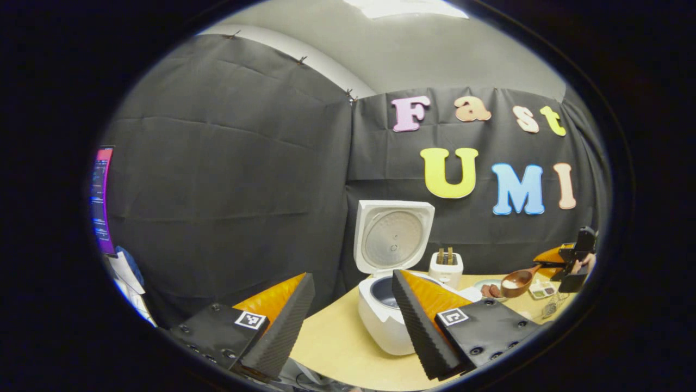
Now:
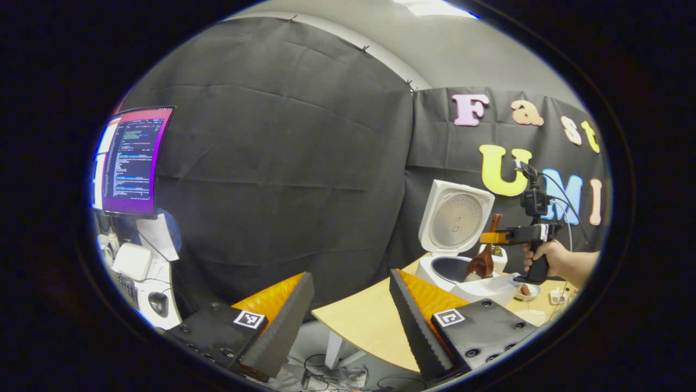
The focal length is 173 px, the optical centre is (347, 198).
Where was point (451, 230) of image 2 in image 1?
[388, 249]
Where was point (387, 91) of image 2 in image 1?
[324, 104]
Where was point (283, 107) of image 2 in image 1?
[208, 135]
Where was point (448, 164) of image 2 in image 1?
[389, 174]
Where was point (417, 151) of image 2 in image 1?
[357, 163]
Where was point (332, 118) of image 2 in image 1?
[259, 141]
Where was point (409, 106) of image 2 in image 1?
[348, 117]
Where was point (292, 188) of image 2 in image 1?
[224, 219]
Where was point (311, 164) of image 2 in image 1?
[240, 193]
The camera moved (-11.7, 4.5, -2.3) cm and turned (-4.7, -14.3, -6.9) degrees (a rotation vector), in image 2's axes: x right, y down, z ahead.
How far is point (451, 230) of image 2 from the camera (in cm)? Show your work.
In image 1: (388, 249)
Lens distortion: too large to triangulate
Estimated depth: about 52.1 cm
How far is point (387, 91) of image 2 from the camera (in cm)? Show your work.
In image 1: (324, 104)
Lens distortion: too large to triangulate
Estimated depth: about 107.1 cm
